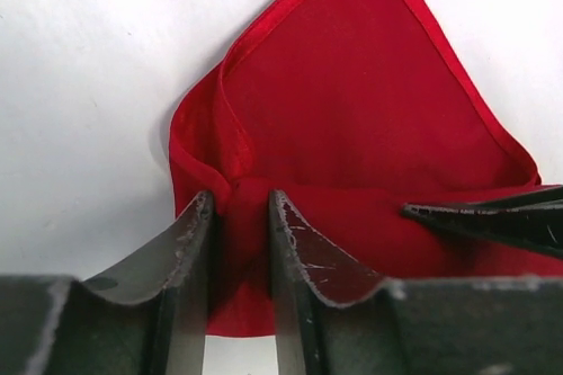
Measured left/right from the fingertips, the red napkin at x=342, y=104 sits 5 cm to the right.
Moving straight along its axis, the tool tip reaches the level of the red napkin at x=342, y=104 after 5 cm.
